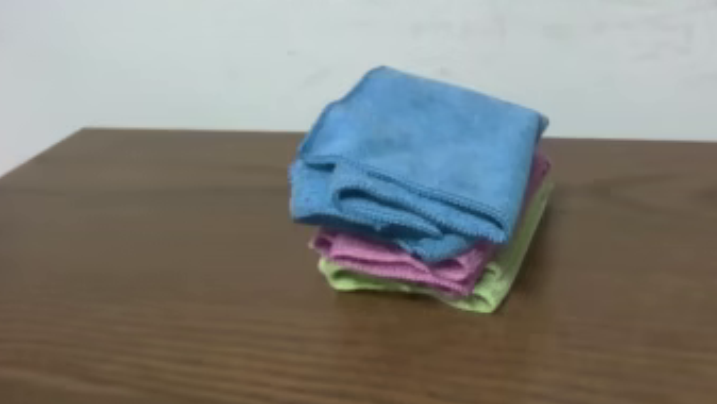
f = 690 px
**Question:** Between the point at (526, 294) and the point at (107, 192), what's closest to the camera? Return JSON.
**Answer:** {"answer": "point at (526, 294)"}

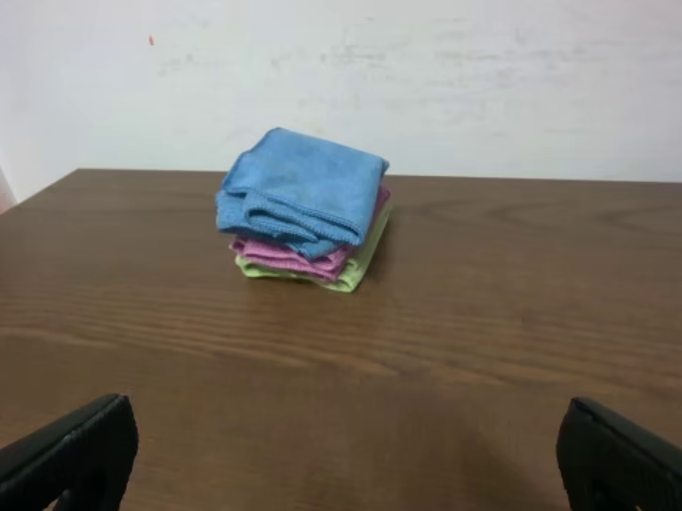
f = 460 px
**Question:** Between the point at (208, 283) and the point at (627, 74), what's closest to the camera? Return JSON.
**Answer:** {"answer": "point at (208, 283)"}

